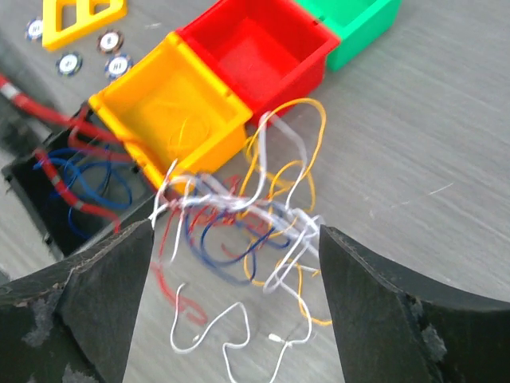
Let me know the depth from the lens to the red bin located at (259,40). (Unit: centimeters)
45.8 cm

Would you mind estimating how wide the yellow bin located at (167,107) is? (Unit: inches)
4.7 in

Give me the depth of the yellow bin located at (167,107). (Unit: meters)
0.448 m

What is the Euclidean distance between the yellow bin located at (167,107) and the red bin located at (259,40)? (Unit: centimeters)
15.2 cm

